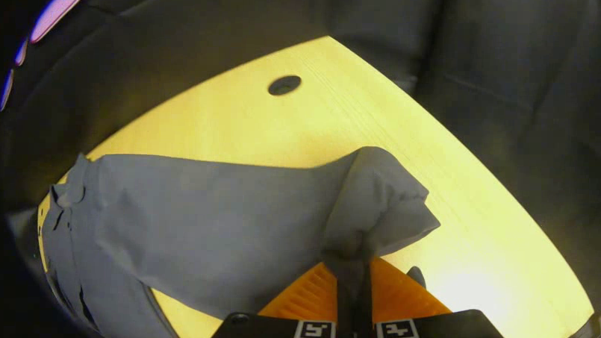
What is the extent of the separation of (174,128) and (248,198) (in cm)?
22.4

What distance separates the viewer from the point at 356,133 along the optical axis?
25.5cm

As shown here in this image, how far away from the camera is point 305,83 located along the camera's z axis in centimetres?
33.7

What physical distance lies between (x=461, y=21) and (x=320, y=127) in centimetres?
36.9

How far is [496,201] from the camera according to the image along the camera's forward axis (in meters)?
0.16

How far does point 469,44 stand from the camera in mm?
307

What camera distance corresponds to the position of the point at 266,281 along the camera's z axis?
0.18 meters

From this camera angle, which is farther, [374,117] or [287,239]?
[374,117]

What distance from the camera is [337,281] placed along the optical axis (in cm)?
10.8

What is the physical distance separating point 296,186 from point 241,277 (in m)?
0.11

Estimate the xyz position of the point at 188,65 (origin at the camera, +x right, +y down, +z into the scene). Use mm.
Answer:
(-225, -212, 382)

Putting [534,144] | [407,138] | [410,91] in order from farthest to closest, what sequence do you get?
1. [410,91]
2. [534,144]
3. [407,138]

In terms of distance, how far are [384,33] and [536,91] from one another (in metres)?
0.34

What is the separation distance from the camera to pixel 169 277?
197 mm

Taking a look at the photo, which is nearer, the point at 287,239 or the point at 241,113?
the point at 287,239

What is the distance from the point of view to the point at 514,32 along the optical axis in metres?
0.22

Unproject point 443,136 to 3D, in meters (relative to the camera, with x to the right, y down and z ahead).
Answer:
(0.151, -0.039, 0.220)

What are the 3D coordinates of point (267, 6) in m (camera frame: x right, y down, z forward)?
(-0.076, -0.314, 0.326)

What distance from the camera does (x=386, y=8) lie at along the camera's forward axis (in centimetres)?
35.7

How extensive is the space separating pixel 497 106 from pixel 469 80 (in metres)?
0.08

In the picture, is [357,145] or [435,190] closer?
[435,190]

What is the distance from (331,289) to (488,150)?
51.3 centimetres

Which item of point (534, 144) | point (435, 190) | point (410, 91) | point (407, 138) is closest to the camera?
point (435, 190)
